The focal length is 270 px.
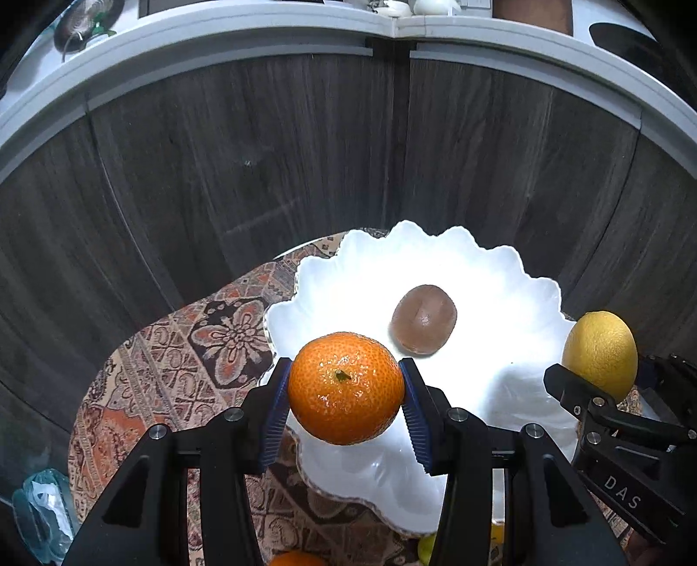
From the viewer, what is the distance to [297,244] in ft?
1.459

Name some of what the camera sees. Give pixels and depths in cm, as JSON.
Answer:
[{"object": "white scalloped bowl", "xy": [501, 270], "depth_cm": 25.6}, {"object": "patterned cloth", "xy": [183, 362], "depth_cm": 23.8}, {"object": "mandarin", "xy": [345, 388], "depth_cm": 8.7}]

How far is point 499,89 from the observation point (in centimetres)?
22.3

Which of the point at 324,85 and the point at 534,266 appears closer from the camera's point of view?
the point at 324,85

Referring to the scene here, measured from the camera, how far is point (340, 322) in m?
0.249

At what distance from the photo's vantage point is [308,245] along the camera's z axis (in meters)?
0.356

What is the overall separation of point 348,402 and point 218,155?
0.319 m

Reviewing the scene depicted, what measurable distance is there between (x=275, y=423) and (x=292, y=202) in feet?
1.195

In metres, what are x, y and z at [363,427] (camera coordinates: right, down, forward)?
(0.006, 0.046, 0.086)

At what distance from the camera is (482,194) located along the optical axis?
0.342 meters

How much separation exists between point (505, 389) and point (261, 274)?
30.0cm

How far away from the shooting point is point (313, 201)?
412 mm

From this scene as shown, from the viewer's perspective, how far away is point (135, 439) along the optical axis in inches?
6.75

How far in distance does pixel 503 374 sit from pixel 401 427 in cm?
11.4

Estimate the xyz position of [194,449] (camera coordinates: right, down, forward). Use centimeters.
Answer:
(-4.5, 4.6, 6.2)

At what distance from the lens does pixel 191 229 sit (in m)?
0.305

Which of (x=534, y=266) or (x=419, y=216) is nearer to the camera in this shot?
(x=534, y=266)

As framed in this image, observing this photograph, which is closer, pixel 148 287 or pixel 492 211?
pixel 148 287
